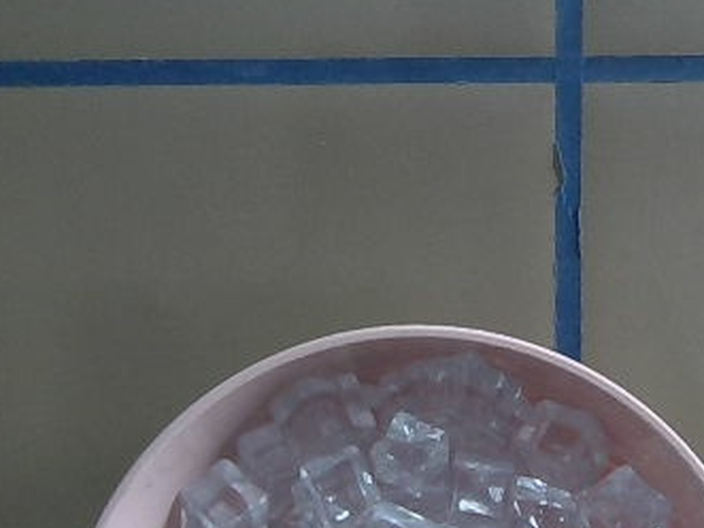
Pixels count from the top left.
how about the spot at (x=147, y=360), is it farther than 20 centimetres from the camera yes
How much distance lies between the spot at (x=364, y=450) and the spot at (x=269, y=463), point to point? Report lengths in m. 0.032 metres
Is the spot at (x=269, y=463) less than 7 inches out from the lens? no
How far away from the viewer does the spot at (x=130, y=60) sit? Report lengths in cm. 39.7 centimetres
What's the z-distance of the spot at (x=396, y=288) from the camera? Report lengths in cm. 37.8 centimetres
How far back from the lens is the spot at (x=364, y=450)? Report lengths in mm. 319 millimetres
